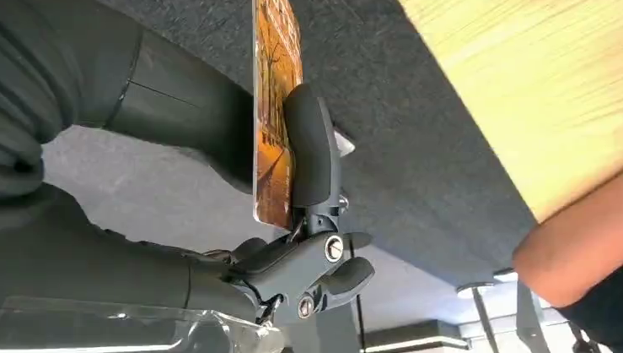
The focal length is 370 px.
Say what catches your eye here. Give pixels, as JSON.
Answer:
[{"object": "card", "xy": [274, 102]}]

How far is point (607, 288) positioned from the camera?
1.471 feet

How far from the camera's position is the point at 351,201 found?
2.011 metres

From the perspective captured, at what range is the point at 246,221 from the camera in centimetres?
215.0

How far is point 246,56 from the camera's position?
113.5cm

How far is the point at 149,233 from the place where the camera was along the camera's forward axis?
2180 millimetres
